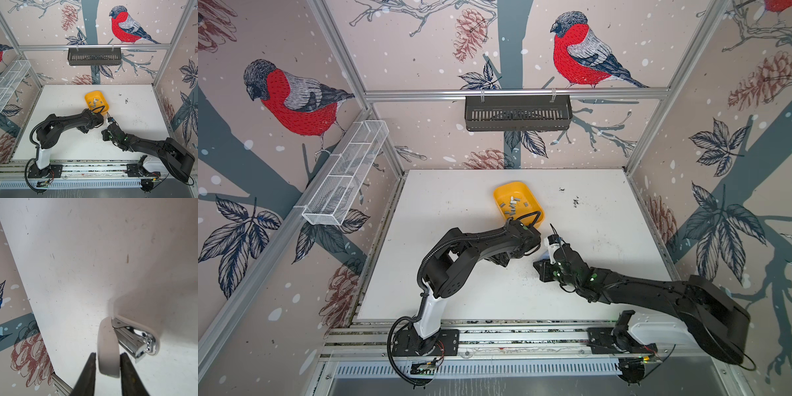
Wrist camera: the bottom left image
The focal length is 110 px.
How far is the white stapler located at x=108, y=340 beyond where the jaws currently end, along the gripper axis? 0.7 cm
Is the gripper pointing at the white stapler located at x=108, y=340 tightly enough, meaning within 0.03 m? yep
